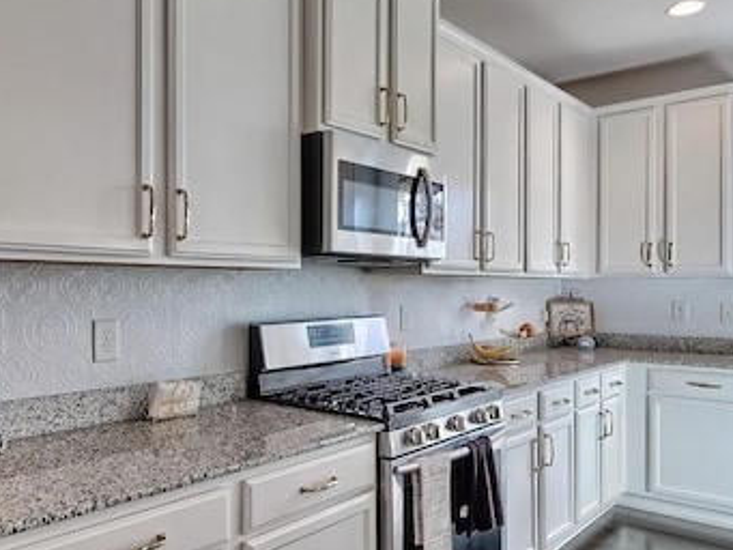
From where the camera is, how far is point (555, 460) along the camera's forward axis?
9.92 feet

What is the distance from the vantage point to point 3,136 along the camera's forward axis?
52.0 inches

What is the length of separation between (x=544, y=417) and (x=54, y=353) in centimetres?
211

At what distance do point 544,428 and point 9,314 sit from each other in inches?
89.1

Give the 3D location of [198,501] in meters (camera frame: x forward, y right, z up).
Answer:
(1.41, -0.39, -0.52)

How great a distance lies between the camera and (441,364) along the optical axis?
11.1ft

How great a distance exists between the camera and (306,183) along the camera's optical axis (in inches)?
82.4

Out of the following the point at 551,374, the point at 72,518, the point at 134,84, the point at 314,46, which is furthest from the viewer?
the point at 551,374

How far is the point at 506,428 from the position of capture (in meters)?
2.61

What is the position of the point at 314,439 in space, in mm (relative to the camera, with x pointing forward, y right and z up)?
(1734, -149, -452)

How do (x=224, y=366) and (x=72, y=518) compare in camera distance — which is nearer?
(x=72, y=518)

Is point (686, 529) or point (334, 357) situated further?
point (686, 529)

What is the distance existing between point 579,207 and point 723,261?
2.70 feet

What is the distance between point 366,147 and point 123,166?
3.01 feet

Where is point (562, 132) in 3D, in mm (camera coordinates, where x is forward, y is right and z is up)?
(3853, 1129, 843)

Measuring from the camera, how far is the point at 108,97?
1.52m

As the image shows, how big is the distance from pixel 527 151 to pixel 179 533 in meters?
2.78

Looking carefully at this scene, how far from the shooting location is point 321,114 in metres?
2.05

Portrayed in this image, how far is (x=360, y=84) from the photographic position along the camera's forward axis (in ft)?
7.19

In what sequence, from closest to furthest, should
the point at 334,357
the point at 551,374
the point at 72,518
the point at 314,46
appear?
the point at 72,518 → the point at 314,46 → the point at 334,357 → the point at 551,374

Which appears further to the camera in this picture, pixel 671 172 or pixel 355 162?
pixel 671 172

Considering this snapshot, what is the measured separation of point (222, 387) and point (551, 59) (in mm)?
3015

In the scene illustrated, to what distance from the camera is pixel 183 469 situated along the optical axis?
1.41m
